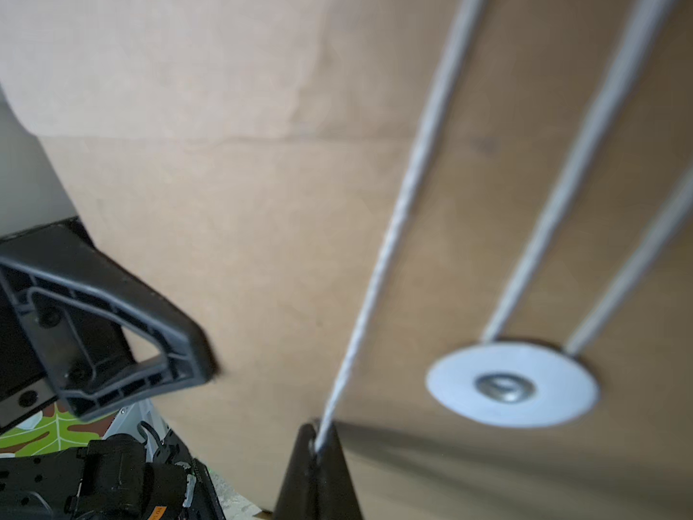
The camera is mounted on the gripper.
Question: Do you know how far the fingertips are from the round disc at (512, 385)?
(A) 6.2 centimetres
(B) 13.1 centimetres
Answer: A

